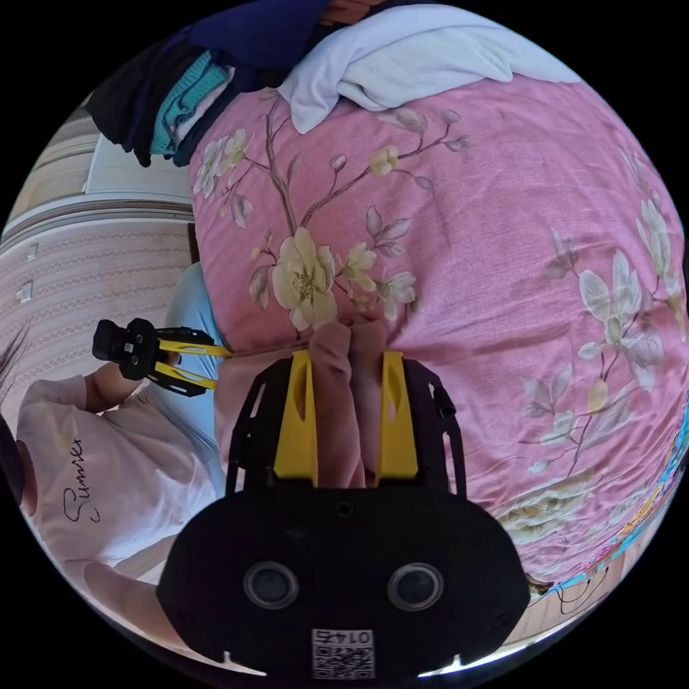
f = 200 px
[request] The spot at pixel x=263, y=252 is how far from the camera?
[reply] 0.192m
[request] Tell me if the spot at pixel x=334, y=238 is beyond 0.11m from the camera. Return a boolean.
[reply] true
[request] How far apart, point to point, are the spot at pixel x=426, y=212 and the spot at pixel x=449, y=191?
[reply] 0.025m
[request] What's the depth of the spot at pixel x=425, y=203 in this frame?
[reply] 0.115m
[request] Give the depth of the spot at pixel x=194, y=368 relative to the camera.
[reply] 0.362m
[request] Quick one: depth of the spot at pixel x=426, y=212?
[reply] 0.117m
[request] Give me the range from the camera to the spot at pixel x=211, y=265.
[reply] 0.250m
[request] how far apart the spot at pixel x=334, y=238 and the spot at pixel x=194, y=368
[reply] 0.404m
